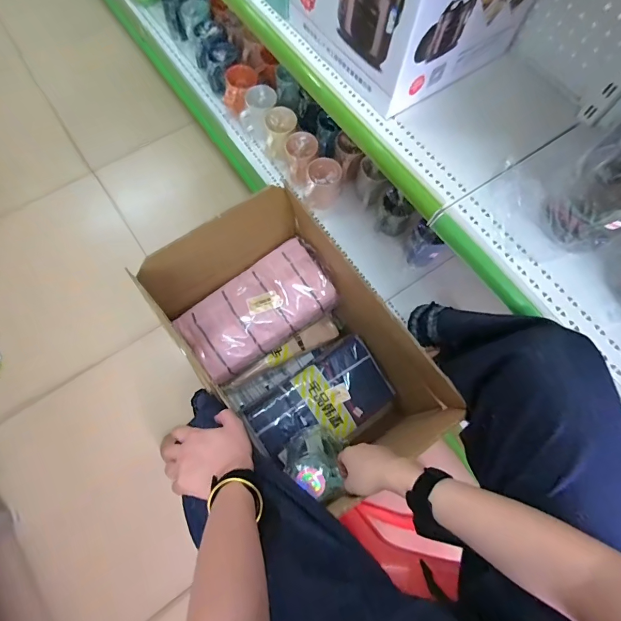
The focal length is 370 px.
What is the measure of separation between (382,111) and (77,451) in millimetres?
1188

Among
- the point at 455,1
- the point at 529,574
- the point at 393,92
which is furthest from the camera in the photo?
the point at 393,92

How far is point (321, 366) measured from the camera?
88.8 centimetres

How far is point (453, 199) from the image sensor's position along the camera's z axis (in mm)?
576

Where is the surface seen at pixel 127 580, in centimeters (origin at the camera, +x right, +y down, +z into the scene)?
(-50.0, 74.1, 102.7)

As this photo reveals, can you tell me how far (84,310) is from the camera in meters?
1.329

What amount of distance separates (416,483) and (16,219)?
1445 mm

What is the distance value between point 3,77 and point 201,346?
3.959ft

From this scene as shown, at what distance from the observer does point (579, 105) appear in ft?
2.171

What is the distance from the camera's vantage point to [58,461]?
1049mm

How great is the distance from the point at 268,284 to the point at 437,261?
1.384ft

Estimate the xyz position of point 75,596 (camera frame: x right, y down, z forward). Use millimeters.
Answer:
(-581, 707, 926)

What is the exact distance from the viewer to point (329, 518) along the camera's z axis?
0.495 metres

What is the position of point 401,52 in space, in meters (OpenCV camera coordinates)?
(0.128, -0.363, 0.527)

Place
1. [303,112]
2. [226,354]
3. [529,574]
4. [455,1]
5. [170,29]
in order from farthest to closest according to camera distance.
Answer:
[170,29] > [303,112] > [226,354] > [455,1] > [529,574]

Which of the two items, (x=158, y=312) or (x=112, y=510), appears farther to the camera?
(x=112, y=510)

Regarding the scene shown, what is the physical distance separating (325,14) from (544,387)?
0.630 metres

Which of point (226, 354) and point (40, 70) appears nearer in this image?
point (226, 354)

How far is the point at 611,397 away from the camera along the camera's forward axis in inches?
15.67

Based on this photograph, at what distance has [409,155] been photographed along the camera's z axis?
0.602 m

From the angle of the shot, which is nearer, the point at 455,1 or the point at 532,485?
the point at 532,485

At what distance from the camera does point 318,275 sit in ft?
2.771

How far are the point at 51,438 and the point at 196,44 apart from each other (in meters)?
1.192
